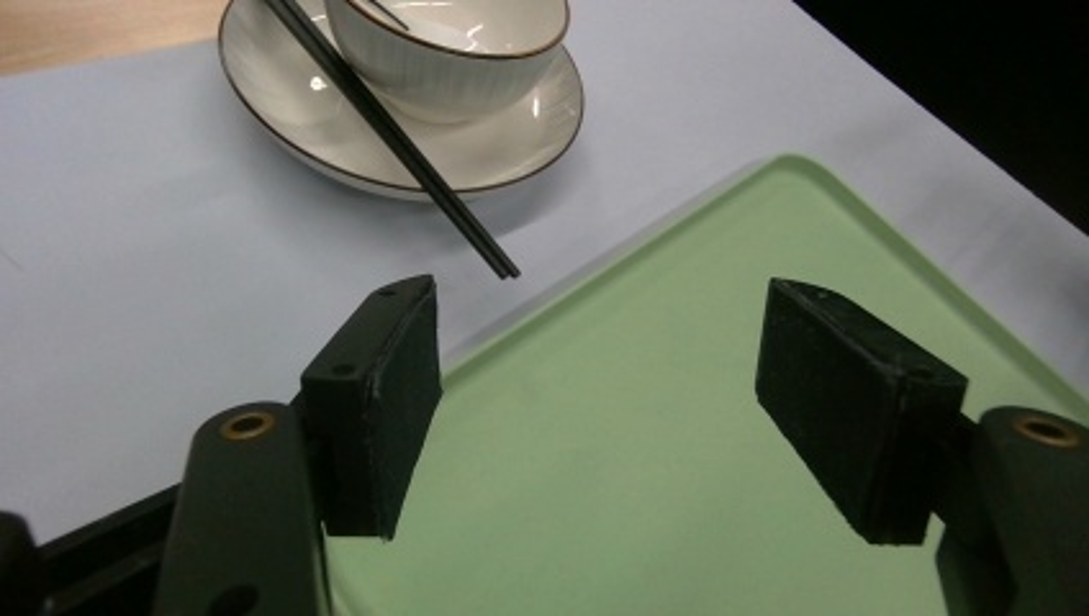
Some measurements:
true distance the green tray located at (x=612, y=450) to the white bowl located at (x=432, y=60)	18.1 centimeters
